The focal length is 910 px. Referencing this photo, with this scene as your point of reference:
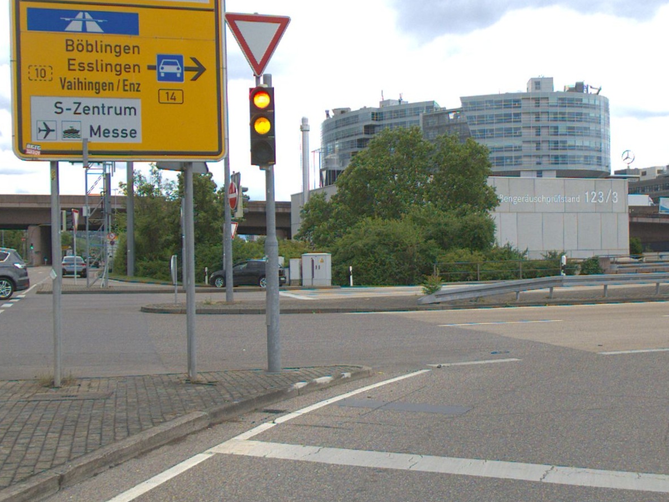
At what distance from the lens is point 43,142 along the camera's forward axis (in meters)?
9.86

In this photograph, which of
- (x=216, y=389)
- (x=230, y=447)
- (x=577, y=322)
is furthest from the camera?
(x=577, y=322)

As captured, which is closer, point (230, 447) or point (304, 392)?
point (230, 447)

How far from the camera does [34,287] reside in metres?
30.1

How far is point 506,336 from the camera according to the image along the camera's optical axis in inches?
656

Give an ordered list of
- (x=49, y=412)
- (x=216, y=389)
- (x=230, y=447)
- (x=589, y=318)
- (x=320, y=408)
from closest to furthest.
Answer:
(x=230, y=447), (x=49, y=412), (x=320, y=408), (x=216, y=389), (x=589, y=318)

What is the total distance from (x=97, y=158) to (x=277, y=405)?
3250mm

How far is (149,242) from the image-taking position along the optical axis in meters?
64.5

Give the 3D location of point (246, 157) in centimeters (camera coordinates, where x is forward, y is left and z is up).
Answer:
(1035, 99, 101)

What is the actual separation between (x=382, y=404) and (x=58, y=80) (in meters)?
4.79

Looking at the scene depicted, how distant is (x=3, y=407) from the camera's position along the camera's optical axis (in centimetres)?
839

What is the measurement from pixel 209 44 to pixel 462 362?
5627 millimetres

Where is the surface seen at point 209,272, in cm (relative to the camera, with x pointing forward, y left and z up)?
(5380, 734, -120)

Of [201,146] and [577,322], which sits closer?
[201,146]

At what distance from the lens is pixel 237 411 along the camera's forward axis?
8.34 metres

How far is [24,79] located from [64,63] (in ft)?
1.47

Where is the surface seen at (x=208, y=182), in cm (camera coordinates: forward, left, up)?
(5647, 774, 405)

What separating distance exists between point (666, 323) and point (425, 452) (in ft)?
45.5

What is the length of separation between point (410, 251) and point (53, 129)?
137ft

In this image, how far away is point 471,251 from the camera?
5306 cm

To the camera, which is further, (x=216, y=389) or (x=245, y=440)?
(x=216, y=389)

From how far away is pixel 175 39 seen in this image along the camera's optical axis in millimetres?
10215

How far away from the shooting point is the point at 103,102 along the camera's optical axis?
10.0m
